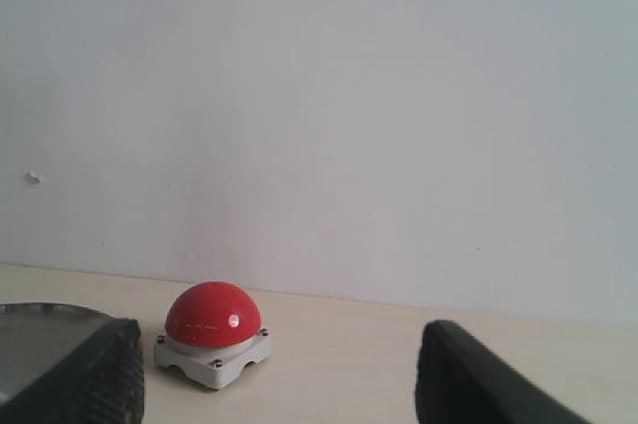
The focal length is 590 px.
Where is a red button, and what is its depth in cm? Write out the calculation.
Location: (215, 313)
Edges: (168, 314), (259, 314)
Span in the image = 259 - 168 = 91 px
Physical span: about 8.4 cm
Depth = focal length * physical span / span in the image = 590 * 8.4 / 91 = 54.5 cm
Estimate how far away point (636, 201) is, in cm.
61.4
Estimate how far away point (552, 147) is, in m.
0.614
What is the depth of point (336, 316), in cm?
66.6
